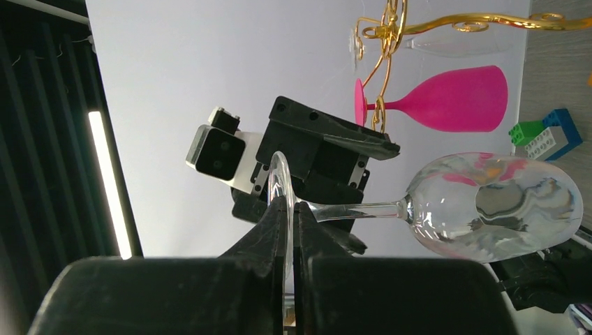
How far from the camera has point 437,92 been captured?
1.212 feet

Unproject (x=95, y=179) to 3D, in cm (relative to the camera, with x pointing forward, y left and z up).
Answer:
(204.4, 137.8, -7.7)

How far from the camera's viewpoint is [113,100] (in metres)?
0.73

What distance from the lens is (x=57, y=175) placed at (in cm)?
176.4

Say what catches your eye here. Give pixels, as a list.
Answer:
- pink glass (447, 98)

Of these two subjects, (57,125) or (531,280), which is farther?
(57,125)

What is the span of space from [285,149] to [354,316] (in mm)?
234

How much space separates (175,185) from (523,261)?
737 millimetres

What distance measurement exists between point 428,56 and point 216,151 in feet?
1.91

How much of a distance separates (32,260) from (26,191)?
368 mm

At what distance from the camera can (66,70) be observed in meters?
1.81

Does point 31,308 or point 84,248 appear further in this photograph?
point 84,248

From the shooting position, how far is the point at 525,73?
0.58 metres

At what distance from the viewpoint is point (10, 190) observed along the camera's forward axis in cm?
148.7

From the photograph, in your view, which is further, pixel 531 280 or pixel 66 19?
pixel 66 19

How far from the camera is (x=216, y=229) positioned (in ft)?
2.64

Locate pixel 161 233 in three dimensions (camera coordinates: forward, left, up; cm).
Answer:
(81.8, 37.0, -17.7)

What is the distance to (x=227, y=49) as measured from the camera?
68.3cm
